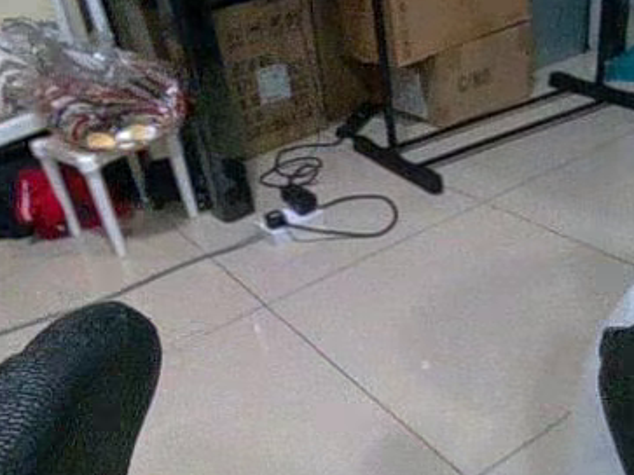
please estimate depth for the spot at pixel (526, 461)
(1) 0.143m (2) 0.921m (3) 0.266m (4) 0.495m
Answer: 2
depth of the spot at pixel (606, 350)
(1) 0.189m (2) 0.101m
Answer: 2
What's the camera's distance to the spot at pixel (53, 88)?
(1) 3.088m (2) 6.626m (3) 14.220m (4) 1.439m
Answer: 4
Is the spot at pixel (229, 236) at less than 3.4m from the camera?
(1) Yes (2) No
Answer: 1
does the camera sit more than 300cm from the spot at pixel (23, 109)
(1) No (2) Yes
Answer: 1
